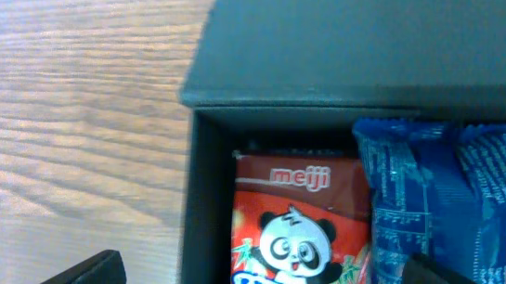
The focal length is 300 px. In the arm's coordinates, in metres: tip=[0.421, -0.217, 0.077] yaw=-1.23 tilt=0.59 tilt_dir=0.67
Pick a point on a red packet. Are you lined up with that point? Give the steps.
Red packet: pixel (300, 232)
Where the gripper would land: (272, 252)
Error right in the image ~ 0.012 m
Error up in the image ~ 0.009 m
Image right, in the arm's axes = (cos(yaw), sin(yaw)) = (cos(-1.23), sin(-1.23)) = (0.334, -0.942)
Image up, in the arm's axes = (-sin(yaw), cos(yaw)) = (0.942, 0.334)
Move = error right * image right + error up * image up = 0.012 * (0.334, -0.942) + 0.009 * (0.942, 0.334) = (0.012, -0.008) m
Goal = tip + move = (0.421, -0.217) + (0.012, -0.008) = (0.433, -0.225) m
Distance to move = sqrt(0.012**2 + (-0.008)**2) = 0.014 m
Lined up (within 0.02 m)? 0.014 < 0.02, so yes
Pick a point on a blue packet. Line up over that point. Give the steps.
Blue packet: pixel (440, 165)
Where the gripper would land: (272, 252)
Error right in the image ~ 0.058 m
Error up in the image ~ 0.034 m
Image right, in the arm's axes = (cos(yaw), sin(yaw)) = (cos(-1.23), sin(-1.23)) = (0.334, -0.942)
Image up, in the arm's axes = (-sin(yaw), cos(yaw)) = (0.942, 0.334)
Move = error right * image right + error up * image up = 0.058 * (0.334, -0.942) + 0.034 * (0.942, 0.334) = (0.051, -0.043) m
Goal = tip + move = (0.421, -0.217) + (0.051, -0.043) = (0.472, -0.260) m
Distance to move = sqrt(0.051**2 + (-0.043)**2) = 0.067 m
Lined up to begin with (within 0.02 m)? 0.067 >= 0.02, so no
